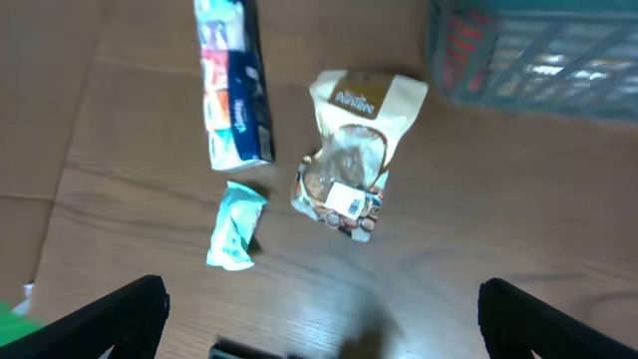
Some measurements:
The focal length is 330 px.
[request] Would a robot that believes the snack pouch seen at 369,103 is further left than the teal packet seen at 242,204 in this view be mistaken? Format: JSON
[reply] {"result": "yes"}
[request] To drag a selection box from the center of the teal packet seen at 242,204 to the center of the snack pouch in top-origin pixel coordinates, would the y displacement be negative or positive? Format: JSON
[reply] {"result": "negative"}
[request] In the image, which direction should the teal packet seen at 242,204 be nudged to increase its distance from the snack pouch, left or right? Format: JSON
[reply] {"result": "left"}
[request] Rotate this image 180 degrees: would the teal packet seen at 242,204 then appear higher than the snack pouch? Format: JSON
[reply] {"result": "yes"}
